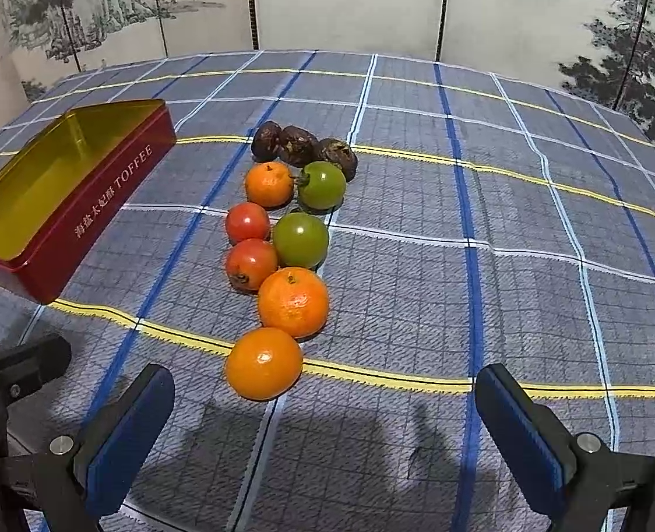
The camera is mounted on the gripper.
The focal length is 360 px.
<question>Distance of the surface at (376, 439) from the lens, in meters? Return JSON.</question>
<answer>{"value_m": 0.165}</answer>
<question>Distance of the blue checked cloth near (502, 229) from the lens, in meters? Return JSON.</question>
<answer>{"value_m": 0.262}</answer>
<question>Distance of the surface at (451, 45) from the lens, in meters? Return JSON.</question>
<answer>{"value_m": 0.750}</answer>
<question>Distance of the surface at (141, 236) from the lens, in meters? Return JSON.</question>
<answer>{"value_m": 0.258}</answer>
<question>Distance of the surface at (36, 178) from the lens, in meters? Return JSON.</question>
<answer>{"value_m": 0.316}</answer>
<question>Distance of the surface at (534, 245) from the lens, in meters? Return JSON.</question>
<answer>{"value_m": 0.250}</answer>
